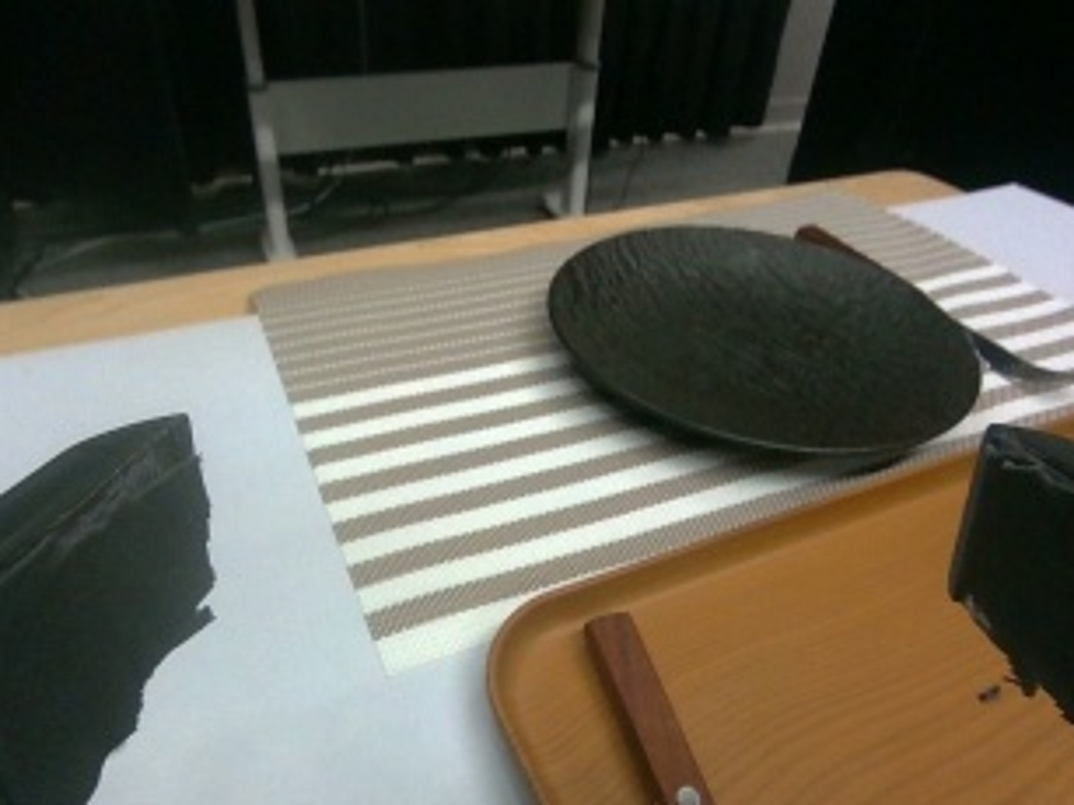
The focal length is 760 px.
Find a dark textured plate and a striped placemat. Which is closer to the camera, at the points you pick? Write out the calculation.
Dark textured plate: pixel (746, 334), depth ≈ 39.5 cm
Striped placemat: pixel (498, 484), depth ≈ 31.0 cm
Compare the depths: 31.0 < 39.5
Closer: striped placemat
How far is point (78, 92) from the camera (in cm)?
149.7
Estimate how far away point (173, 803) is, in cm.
20.5
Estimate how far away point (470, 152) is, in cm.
234.9
